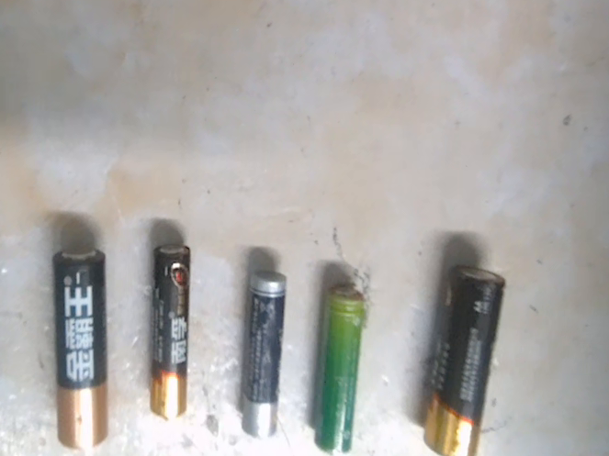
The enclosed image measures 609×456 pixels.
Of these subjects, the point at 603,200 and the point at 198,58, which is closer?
the point at 198,58

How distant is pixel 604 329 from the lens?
0.671 ft

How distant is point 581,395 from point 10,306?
6.65 inches

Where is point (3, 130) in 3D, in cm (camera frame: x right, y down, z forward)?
(-7.9, -2.4, 14.9)

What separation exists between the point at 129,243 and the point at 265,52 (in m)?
0.061

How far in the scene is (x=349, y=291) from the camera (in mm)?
177

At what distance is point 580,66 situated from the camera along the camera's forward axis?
0.601ft

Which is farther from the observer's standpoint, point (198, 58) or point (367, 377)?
point (367, 377)

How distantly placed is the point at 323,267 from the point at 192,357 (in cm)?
4.4

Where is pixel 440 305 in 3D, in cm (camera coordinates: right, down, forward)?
(3.6, 2.0, 19.0)

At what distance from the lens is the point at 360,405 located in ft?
0.627

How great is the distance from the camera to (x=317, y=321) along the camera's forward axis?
0.182 meters

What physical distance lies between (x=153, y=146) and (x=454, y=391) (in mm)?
103

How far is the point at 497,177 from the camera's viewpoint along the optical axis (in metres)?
0.185

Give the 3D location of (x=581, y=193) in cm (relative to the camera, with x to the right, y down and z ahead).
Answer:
(7.6, -1.1, 19.2)

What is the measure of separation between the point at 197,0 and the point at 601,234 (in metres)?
0.131

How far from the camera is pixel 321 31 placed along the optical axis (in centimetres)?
16.4

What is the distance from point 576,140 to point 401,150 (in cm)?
5.0

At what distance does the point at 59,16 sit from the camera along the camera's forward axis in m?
0.146

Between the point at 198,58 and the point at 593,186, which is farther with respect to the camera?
the point at 593,186

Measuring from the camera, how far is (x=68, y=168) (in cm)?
15.5
